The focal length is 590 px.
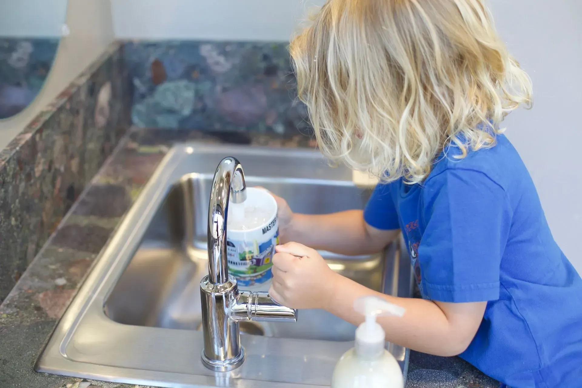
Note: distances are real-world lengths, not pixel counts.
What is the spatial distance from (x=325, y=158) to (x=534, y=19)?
449 millimetres

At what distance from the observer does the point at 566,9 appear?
3.39 ft

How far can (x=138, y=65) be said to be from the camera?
132 centimetres

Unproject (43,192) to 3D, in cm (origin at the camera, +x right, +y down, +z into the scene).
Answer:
(-42, 0, 101)

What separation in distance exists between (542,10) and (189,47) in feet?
2.33

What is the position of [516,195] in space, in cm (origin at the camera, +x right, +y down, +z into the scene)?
(29, 0, 77)

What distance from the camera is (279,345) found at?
0.84 m

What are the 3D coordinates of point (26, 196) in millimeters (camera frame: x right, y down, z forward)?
(-428, 4, 955)

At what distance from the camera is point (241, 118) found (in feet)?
4.41

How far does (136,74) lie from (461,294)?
0.92 m

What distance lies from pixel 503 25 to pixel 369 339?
754 millimetres

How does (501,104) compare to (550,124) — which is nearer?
(501,104)

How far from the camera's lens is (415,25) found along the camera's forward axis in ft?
2.29

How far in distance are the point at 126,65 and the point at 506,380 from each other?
1.01 metres

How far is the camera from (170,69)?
1.32 metres

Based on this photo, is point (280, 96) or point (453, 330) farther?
point (280, 96)

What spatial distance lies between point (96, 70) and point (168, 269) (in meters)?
0.43

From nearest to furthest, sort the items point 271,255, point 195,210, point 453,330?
point 453,330, point 271,255, point 195,210

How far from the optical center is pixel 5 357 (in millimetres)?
795

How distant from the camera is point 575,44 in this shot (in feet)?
3.45

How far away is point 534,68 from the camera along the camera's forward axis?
1081mm

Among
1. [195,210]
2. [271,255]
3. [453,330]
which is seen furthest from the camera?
[195,210]
